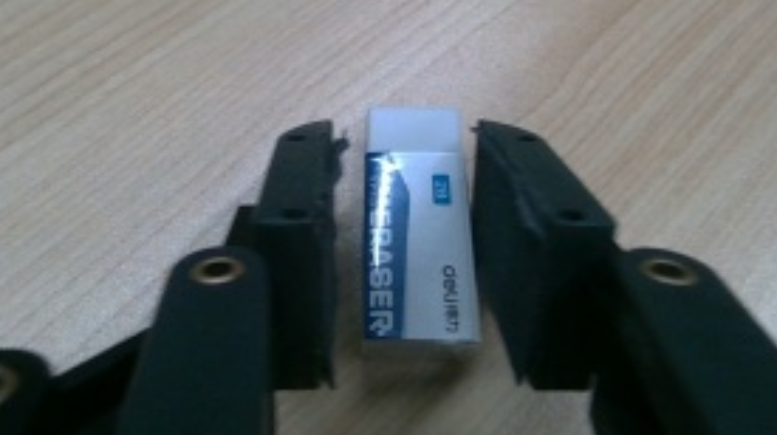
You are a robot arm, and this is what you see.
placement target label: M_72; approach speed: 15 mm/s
Is it the white eraser at pixel <419, 224> or the worktop at pixel <29, 12> that's closer to the camera? Answer in a sentence.
Between the white eraser at pixel <419, 224> and the worktop at pixel <29, 12>, the lens is nearest to the white eraser.
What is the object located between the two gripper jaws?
An eraser
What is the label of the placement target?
M_72
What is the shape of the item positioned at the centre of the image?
A rectangular block
Grasp planning: width of the white eraser at pixel <419, 224>? Answer in a sentence.
A grasp on the white eraser at pixel <419, 224> requires a jaw opening of about 1.5 cm.
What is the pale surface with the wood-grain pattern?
It appears to be a tabletop or a similar flat work surface.
